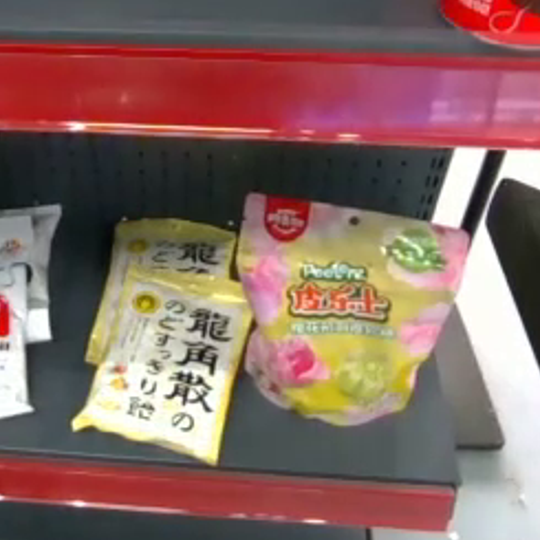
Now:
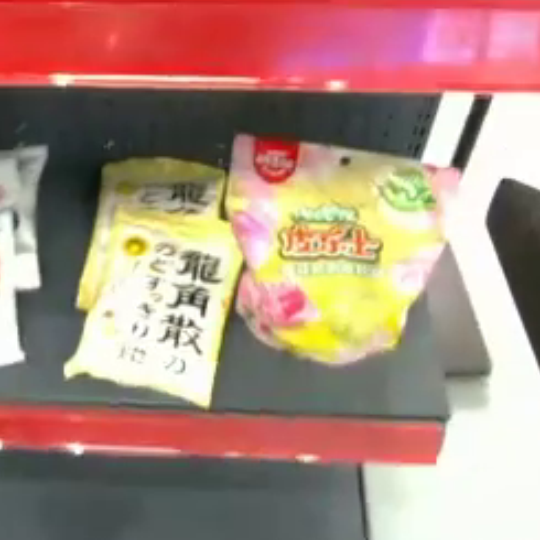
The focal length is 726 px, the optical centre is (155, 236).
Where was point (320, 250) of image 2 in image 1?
[329, 308]
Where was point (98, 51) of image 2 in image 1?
[115, 100]
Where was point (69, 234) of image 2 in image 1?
[81, 293]
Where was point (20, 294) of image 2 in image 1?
[31, 347]
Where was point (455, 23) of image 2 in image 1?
[458, 81]
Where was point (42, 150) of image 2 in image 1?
[57, 209]
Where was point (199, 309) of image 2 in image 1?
[208, 367]
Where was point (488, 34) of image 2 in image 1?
[490, 92]
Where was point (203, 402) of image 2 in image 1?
[211, 460]
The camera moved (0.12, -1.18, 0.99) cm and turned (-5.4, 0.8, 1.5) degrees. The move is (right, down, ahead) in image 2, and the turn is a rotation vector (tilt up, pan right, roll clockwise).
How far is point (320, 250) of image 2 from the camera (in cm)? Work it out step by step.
Match in image 1: (329, 308)
Lens distortion: small
Corrected for the turn = (329, 308) rotated by (5.4, -0.8, -1.5) degrees = (318, 235)
Parallax in y = 235 - 250 = -15 px
Pixels from centre = 235 - 236 = -1 px
Depth = (focal length * move down - pixels from centre * move ahead) / parallax = (726 * (-1.18) - (-1) * 0.99) / (-15) = (-856.68 - (-0.99)) / (-15) = -855.69 / (-15) = 57.0 cm
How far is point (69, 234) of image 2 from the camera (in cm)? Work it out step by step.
Match in image 1: (81, 293)
Lens distortion: small
Corrected for the turn = (81, 293) rotated by (5.4, -0.8, -1.5) degrees = (72, 227)
Parallax in y = 227 - 234 = -7 px, too small to triangulate
Depth by eye: about 75.4 cm
